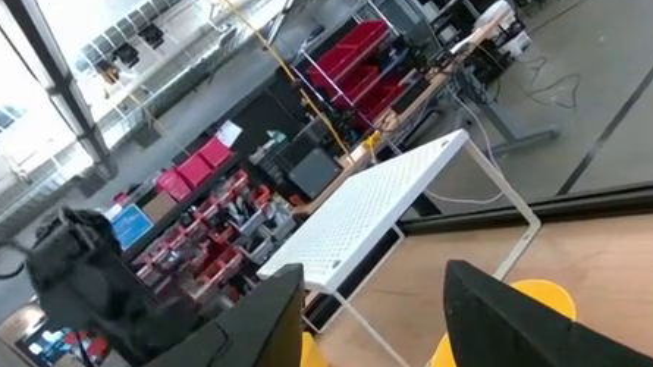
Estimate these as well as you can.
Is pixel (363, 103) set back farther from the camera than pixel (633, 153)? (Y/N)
Y

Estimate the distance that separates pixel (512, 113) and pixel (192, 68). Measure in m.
2.8 m

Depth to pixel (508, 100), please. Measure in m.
4.1 m

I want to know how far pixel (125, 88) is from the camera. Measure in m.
4.0 m

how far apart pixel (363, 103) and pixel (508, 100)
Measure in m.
1.3 m

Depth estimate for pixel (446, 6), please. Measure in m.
4.3 m

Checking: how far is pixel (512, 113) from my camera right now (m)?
3.8 m

